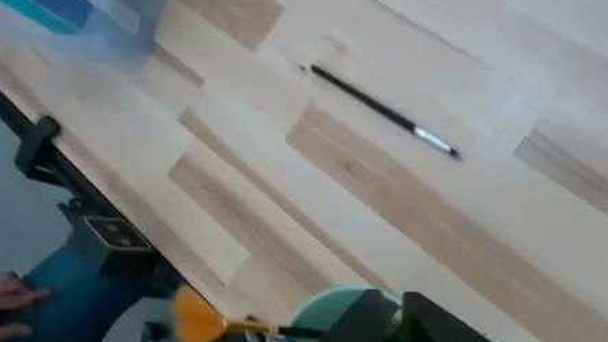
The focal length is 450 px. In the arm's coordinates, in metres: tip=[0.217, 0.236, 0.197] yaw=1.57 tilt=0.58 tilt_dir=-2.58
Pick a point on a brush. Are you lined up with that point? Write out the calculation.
Brush: pixel (379, 109)
Spot straight below the gripper: (468, 296)
Error right in the image ≈ -0.062 m
Error up in the image ≈ 0.140 m
Image right, in the arm's axes = (cos(yaw), sin(yaw)) = (cos(1.57), sin(1.57)) = (0.001, 1.000)
Image up, in the arm's axes = (-sin(yaw), cos(yaw)) = (-1.000, 0.001)
Move = error right × image right + error up × image up = -0.062 × (0.001, 1.000) + 0.140 × (-1.000, 0.001) = (-0.140, -0.062) m
Goal = tip + move = (0.217, 0.236) + (-0.140, -0.062) = (0.077, 0.174) m
Length of the move = √((-0.140)² + (-0.062)²) = 0.153 m
Lined up (within 0.02 m)? 0.153 ≥ 0.02, so no
